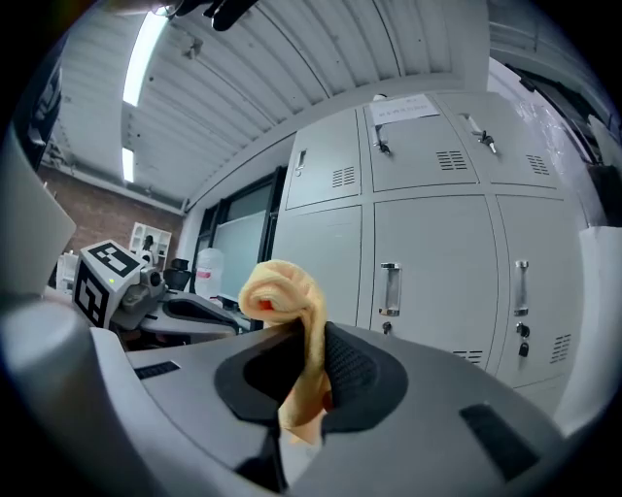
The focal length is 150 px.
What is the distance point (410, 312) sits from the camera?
0.245m

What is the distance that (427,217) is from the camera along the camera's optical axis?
262 mm

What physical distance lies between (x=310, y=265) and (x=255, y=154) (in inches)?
78.50

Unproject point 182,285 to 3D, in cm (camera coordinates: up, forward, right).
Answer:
(-60.6, 192.5, -217.2)

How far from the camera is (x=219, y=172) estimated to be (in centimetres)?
223.9

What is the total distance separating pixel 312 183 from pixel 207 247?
290.8 centimetres

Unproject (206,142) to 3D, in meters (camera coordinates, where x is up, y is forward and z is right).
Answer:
(1.611, 1.619, -1.597)

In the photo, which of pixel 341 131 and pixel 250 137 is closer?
pixel 341 131

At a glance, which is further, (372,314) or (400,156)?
(400,156)

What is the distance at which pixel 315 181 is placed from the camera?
0.452m

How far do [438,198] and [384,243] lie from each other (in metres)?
0.161

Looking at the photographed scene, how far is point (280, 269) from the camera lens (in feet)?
0.334

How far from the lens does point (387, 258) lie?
293mm

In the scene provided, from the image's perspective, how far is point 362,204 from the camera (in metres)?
0.348

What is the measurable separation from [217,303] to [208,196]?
8.339 ft

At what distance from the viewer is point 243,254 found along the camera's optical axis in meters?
1.912

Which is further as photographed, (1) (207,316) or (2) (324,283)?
(2) (324,283)

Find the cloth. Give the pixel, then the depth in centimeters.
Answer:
[313,330], 9.5 centimeters
